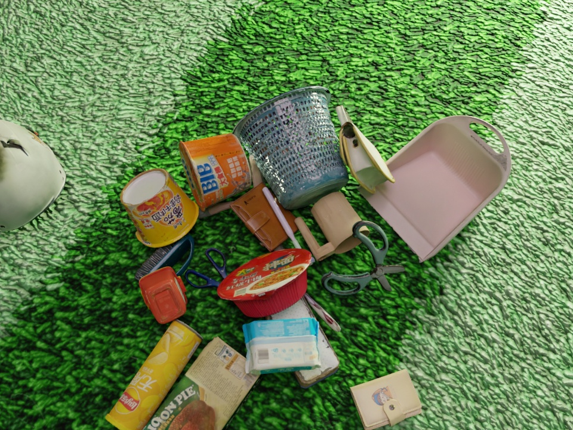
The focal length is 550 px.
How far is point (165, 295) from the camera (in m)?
1.009
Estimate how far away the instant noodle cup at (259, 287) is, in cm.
104.4
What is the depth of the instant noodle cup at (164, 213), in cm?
111.0
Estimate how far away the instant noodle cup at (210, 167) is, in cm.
112.8
